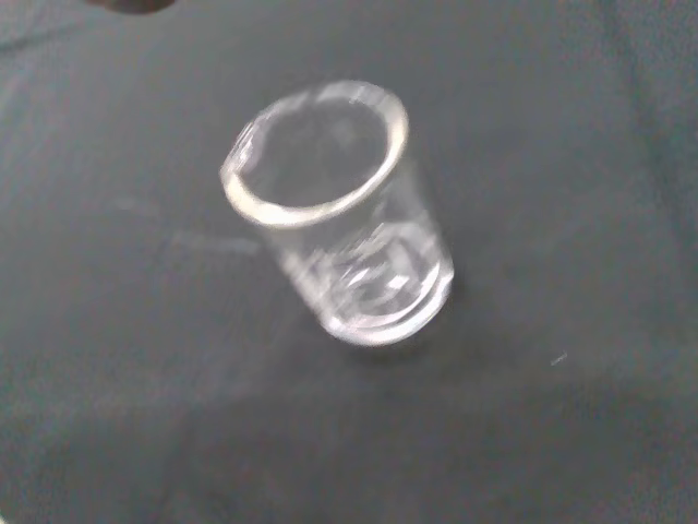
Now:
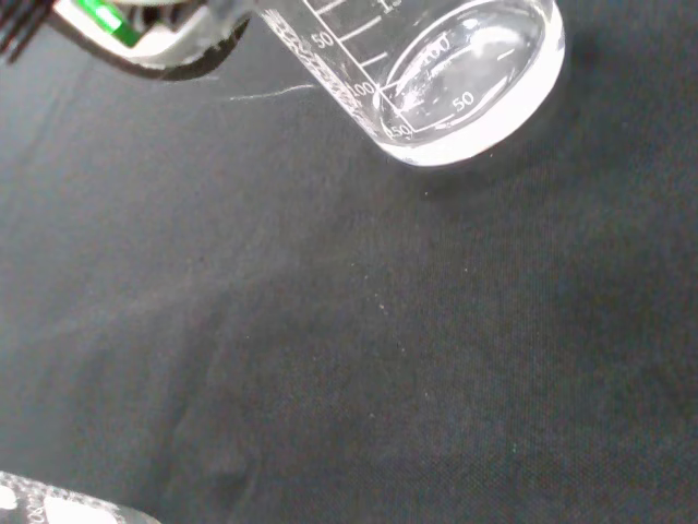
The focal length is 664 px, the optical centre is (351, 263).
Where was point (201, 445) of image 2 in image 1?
out of view
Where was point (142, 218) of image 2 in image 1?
[96, 324]
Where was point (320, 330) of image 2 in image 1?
[284, 448]
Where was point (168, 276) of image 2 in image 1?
[134, 383]
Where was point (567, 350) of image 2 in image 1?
[456, 482]
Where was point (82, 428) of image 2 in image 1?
[58, 508]
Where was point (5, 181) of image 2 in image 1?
out of view
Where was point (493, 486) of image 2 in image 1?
out of view
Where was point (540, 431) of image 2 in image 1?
out of view
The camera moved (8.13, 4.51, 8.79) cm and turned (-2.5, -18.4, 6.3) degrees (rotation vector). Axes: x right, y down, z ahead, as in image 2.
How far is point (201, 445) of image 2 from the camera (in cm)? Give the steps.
Match in image 1: out of view, so can't triangulate
Depth ≈ 20.2 cm
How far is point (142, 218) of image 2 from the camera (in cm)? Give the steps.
Match in image 1: (96, 324)
Lens distortion: small
Corrected for the turn = (96, 324) rotated by (2.5, 18.4, -6.3) degrees = (327, 306)
Disparity in x = 327 - 142 = 185 px
Pixels from centre = 327 - 351 = -24 px
Depth = (focal length · move right - pixels from centre · move ahead) / disparity = (664 · 8.13 - (-24) · 8.79) / 185 = (5398.32 - (-210.96)) / 185 = 5609.28 / 185 = 30.3 cm
